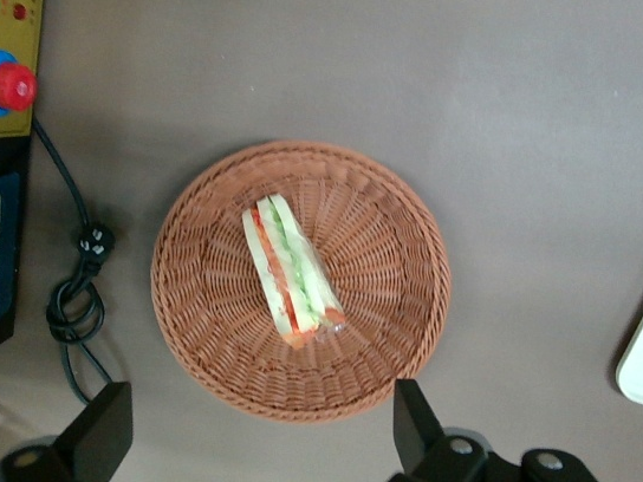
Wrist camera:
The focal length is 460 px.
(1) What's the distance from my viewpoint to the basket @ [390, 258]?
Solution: 48 centimetres
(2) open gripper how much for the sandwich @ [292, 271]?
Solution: 6 centimetres
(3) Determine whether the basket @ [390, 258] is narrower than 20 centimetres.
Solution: no
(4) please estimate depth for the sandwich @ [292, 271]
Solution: 41 centimetres
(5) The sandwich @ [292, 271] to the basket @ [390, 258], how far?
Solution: 12 centimetres
